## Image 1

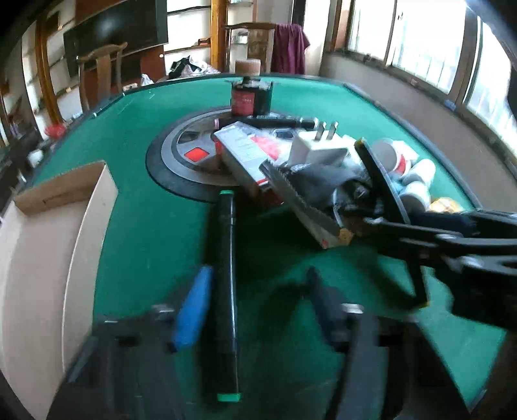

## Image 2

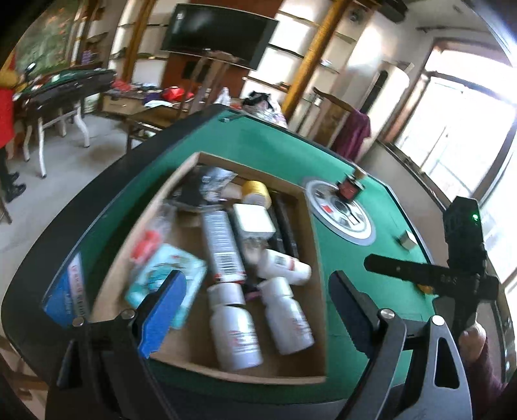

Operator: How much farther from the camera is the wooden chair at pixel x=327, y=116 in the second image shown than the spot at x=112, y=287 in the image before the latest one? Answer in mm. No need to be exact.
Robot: 1162 millimeters
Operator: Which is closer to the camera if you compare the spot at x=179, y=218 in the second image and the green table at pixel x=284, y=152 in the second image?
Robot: the spot at x=179, y=218 in the second image
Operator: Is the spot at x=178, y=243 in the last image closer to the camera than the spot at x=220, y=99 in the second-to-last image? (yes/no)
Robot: yes
